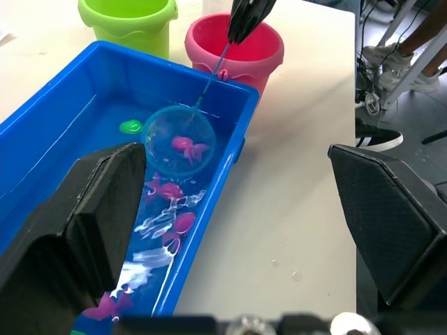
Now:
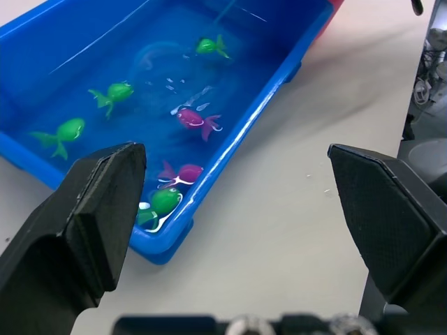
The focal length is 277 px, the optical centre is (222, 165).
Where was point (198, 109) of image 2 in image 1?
hidden
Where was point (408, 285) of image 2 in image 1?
on the gripper
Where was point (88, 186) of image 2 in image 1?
on the gripper
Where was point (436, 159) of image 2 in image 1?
hidden
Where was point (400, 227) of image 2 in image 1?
on the gripper
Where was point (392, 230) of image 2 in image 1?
on the gripper
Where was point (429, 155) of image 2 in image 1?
hidden
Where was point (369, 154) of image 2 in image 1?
on the gripper
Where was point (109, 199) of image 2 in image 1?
on the gripper
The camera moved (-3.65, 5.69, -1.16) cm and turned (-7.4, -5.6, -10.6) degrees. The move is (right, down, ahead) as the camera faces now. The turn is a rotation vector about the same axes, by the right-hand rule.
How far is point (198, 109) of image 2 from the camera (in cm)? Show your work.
Match in image 1: hidden, so can't triangulate
Depth: about 26.4 cm
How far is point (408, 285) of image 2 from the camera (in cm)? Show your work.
Match in image 1: it moves with the camera, so can't triangulate
Depth: about 6.3 cm
